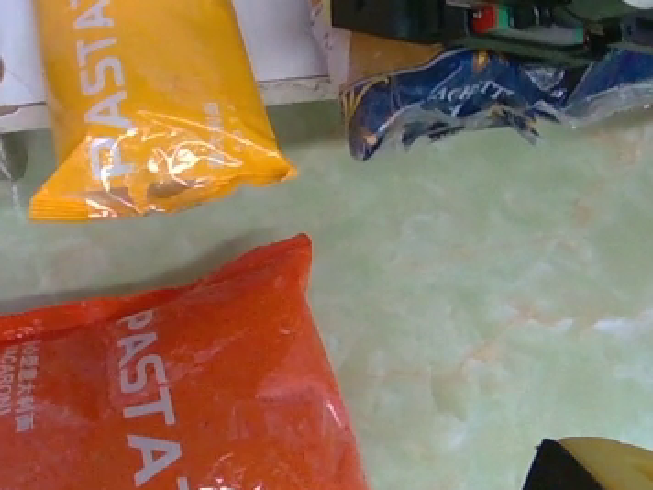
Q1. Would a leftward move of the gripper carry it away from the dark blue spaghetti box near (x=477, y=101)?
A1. Yes

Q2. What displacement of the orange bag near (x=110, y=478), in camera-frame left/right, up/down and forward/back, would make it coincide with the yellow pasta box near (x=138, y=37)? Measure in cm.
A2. Right: 0.3 cm, up: 14.3 cm, forward: 4.1 cm

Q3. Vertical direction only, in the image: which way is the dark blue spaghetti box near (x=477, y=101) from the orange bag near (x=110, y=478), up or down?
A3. Up

